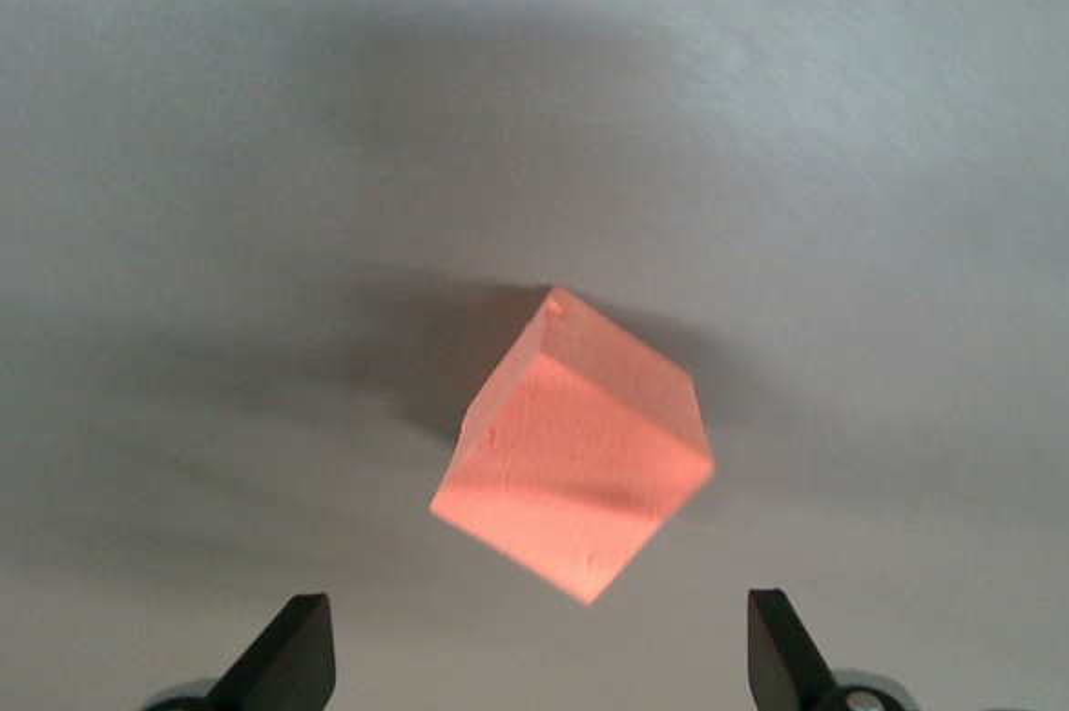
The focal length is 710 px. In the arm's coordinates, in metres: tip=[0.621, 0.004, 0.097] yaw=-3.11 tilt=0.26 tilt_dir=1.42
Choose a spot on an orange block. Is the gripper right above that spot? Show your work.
Orange block: at (581, 451)
Spot straight below the gripper: (553, 522)
Gap right in the image ≈ 0.009 m
Gap up in the image ≈ 0.022 m
Image right, in the arm's axes = (cos(yaw), sin(yaw)) = (cos(-3.11), sin(-3.11)) = (-1.000, -0.032)
Image up, in the arm's axes = (-sin(yaw), cos(yaw)) = (0.032, -1.000)
Move = gap right × image right + gap up × image up = 0.009 × (-1.000, -0.032) + 0.022 × (0.032, -1.000) = (-0.008, -0.022) m
Goal = tip + move = (0.621, 0.004) + (-0.008, -0.022) = (0.613, -0.018) m
Distance to move = √((-0.008)² + (-0.022)²) = 0.023 m
Lined up (within 0.02 m)? 0.023 ≥ 0.02, so no
